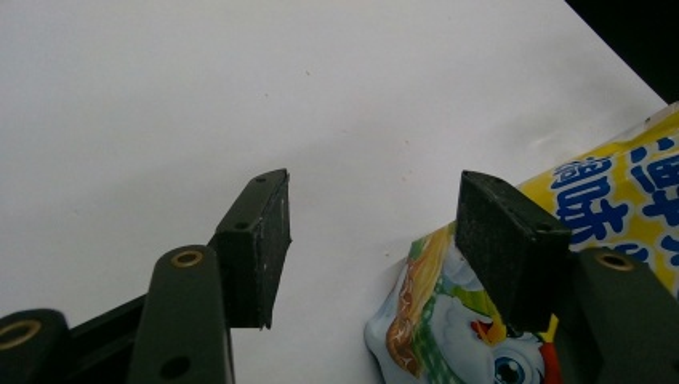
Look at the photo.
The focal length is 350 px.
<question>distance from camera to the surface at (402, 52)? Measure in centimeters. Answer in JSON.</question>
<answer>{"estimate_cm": 32.8}</answer>
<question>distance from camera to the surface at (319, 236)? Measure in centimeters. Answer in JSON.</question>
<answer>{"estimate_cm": 21.1}</answer>
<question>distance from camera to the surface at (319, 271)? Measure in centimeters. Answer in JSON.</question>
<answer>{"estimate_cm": 20.0}</answer>
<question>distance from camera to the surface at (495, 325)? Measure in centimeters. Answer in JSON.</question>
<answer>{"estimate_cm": 12.9}</answer>
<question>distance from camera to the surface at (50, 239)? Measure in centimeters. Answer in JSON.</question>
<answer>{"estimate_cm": 16.0}</answer>
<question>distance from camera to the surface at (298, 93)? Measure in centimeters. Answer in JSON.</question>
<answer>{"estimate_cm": 25.8}</answer>
